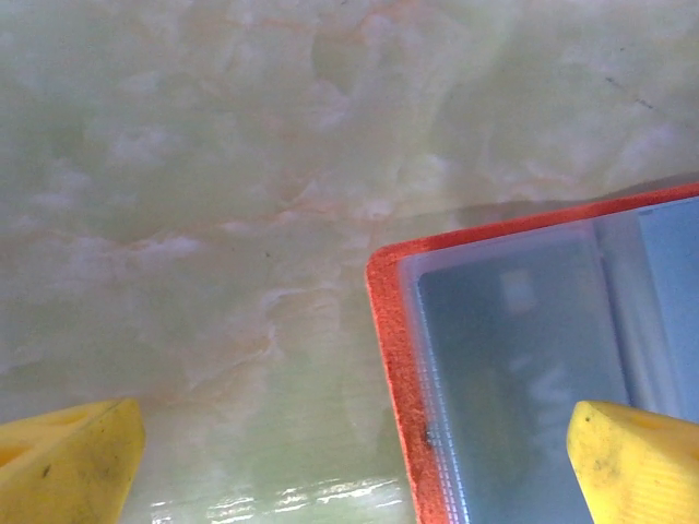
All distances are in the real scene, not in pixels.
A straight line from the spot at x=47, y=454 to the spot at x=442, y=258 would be 9.4 cm long.
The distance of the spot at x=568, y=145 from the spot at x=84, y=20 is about 15.1 cm.
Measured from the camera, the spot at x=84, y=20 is 12.4 cm away.
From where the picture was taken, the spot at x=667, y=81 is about 14.0 cm away.
